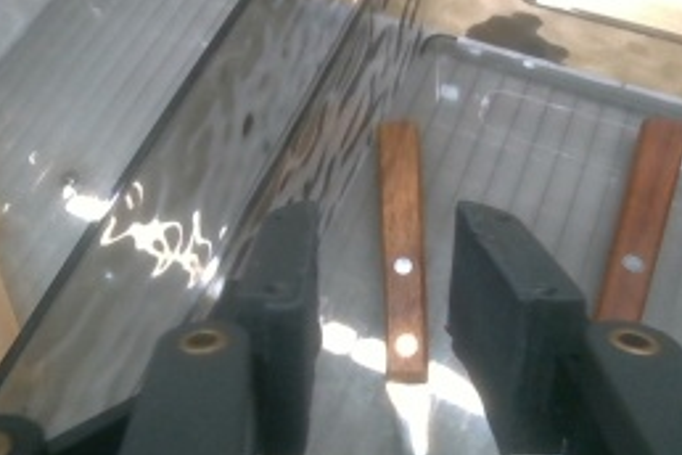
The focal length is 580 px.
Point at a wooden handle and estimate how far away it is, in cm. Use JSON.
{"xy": [664, 136], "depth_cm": 22.1}
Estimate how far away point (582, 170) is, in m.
0.222
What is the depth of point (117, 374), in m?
0.175
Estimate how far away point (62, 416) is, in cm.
15.5
